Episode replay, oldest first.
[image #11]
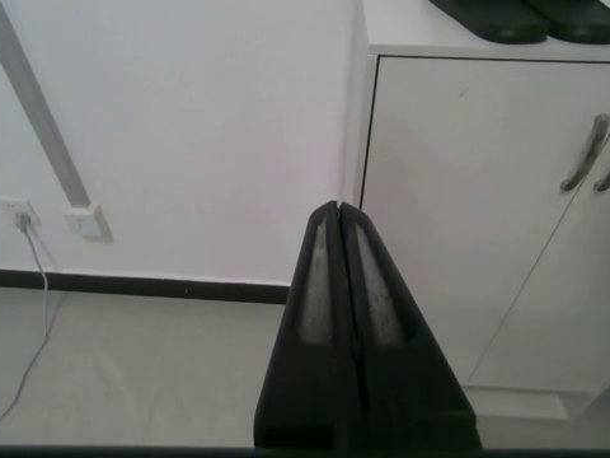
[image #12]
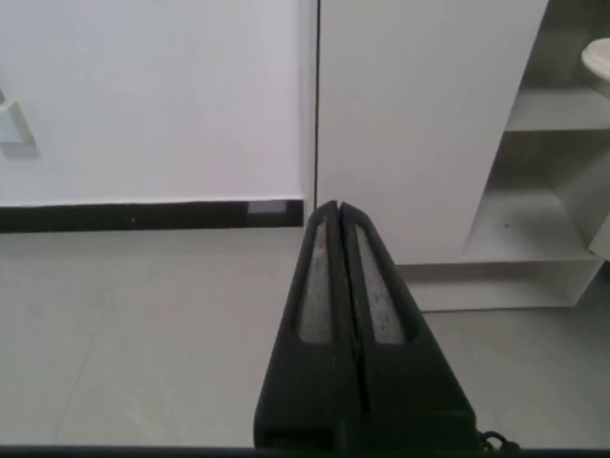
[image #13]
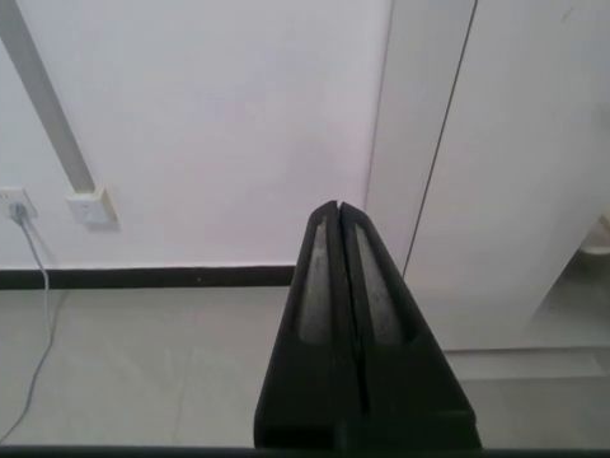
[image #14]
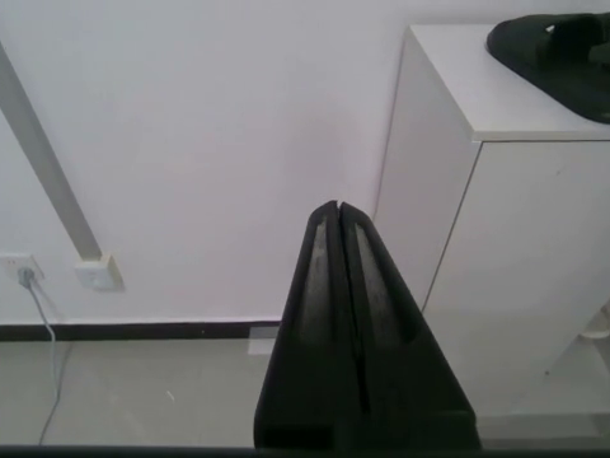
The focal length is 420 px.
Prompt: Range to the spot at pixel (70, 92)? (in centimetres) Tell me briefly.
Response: Roughly 64.7 cm.

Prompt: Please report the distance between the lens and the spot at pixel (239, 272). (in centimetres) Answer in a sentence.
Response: The depth is 93.5 cm.

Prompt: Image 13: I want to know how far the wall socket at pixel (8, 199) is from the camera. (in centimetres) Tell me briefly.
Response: Around 87.1 cm.

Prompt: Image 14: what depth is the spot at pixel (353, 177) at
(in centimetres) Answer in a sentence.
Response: I'd say 77.0 cm.

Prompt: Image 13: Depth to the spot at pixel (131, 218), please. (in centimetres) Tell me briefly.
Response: Estimated at 92.0 cm.

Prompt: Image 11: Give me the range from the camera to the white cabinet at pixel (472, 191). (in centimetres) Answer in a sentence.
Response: The white cabinet at pixel (472, 191) sits about 52.0 cm away.

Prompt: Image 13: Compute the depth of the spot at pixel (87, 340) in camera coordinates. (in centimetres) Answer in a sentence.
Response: I'd estimate 96.1 cm.

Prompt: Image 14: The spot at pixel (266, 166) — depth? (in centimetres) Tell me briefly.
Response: Estimated at 75.3 cm.

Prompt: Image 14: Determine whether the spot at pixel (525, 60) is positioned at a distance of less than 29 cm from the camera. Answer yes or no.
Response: no

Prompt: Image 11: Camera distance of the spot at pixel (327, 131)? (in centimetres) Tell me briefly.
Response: Depth: 80.4 cm.

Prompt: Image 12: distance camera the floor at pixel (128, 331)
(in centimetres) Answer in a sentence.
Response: The floor at pixel (128, 331) sits about 77.8 cm away.

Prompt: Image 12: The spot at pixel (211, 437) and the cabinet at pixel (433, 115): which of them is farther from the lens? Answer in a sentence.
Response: It would be the spot at pixel (211, 437).

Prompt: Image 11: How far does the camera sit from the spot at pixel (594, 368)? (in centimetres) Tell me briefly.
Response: 81.0 cm or so.

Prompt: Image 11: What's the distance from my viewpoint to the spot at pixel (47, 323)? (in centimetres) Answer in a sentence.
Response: The camera is 108.8 cm from the spot at pixel (47, 323).

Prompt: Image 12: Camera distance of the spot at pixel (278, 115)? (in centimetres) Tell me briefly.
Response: Around 84.1 cm.

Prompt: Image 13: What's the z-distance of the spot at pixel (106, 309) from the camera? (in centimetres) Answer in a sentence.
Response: The camera is 101.2 cm from the spot at pixel (106, 309).

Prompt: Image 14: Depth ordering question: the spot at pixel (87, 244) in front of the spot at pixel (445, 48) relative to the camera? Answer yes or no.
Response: no

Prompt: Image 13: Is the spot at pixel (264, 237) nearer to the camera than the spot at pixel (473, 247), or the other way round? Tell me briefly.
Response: The spot at pixel (473, 247), it seems.

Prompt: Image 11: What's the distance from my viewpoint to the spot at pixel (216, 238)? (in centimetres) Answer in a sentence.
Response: The spot at pixel (216, 238) sits about 100.8 cm away.

